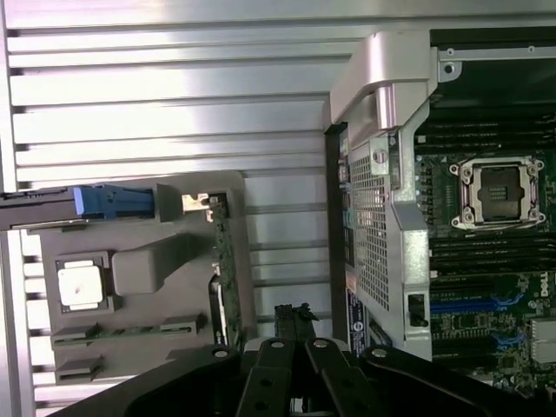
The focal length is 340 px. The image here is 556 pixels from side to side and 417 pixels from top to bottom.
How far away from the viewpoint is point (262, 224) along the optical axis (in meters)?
0.371

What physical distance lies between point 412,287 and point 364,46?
15.1cm

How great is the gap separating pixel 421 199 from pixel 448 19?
198mm

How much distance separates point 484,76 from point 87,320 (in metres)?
0.423

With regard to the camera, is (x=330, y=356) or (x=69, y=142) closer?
(x=330, y=356)

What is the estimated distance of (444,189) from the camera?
0.355 m

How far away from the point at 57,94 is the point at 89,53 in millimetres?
55

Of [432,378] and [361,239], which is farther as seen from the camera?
[361,239]

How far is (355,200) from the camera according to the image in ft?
1.001

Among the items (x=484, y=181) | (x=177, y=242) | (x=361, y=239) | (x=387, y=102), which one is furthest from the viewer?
(x=484, y=181)

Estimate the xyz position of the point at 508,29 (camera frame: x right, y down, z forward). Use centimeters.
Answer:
(13.8, -10.9, 20.2)

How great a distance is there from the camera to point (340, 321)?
1.177 ft

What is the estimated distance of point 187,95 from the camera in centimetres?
36.5

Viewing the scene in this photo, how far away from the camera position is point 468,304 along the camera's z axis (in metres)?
0.358

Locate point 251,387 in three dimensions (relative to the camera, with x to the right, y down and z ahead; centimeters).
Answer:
(-0.6, 4.1, 8.0)

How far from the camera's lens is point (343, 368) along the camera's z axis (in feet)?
0.300

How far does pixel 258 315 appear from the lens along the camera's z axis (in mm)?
374

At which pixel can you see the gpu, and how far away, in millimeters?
[218, 277], 300 millimeters
